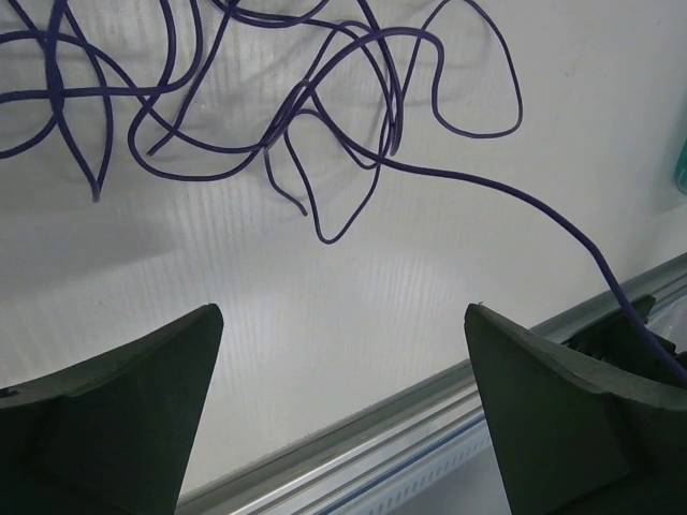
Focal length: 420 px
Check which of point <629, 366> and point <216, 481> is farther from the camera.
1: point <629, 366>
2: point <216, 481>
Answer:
1
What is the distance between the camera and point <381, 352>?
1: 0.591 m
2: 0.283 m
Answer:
2
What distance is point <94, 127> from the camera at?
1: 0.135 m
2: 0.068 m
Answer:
1
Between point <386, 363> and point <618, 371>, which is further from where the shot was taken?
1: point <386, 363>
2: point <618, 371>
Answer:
1
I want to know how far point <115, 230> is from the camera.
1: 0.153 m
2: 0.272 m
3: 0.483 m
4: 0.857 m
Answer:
1
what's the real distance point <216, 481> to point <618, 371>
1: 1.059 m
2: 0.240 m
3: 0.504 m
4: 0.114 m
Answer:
2
